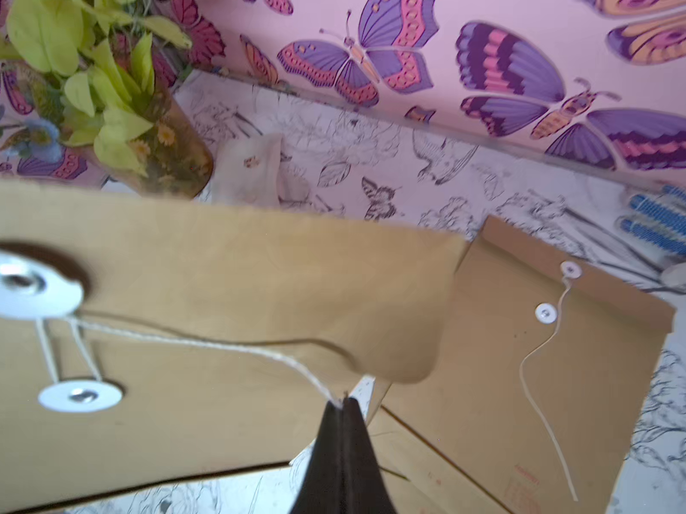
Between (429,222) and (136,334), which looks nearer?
(136,334)

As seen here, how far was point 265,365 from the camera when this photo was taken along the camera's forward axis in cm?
11.3

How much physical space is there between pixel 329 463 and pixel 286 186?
47.0 cm

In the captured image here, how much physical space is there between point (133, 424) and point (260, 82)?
649mm

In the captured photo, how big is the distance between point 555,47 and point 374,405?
47.8 centimetres

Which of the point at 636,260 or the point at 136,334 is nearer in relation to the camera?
the point at 136,334

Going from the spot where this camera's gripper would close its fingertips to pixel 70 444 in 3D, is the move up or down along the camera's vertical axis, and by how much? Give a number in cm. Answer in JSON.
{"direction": "down", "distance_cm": 3.7}

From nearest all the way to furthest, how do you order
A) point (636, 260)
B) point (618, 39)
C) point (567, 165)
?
point (618, 39) < point (636, 260) < point (567, 165)

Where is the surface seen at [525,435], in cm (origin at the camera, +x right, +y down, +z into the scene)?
(21.3, 19.4, 34.2)

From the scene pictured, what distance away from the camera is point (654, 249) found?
39.4 cm

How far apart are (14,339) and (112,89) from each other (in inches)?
16.28

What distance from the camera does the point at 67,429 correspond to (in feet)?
0.429

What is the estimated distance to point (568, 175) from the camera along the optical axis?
444 mm

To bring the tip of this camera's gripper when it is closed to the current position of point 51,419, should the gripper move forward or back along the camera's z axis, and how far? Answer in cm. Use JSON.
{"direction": "forward", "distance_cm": 2.5}

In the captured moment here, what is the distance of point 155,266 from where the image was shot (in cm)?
6.9

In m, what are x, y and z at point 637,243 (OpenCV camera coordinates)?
(0.405, -0.018, 0.400)

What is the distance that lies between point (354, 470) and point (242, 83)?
2.318 feet

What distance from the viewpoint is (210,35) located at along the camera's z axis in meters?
0.591

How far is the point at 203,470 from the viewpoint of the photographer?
201mm

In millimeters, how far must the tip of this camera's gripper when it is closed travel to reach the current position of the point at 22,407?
122

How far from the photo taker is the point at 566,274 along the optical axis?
38.7 cm

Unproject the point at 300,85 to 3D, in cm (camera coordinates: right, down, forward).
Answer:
(-8.8, -33.4, 59.8)

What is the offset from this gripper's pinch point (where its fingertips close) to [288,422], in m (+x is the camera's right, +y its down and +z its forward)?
(-0.030, 0.036, 0.064)

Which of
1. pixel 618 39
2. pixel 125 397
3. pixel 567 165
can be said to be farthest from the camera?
pixel 567 165

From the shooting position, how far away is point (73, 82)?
28.6cm

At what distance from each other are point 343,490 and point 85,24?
20.64 inches

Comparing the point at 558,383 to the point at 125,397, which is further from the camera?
the point at 558,383
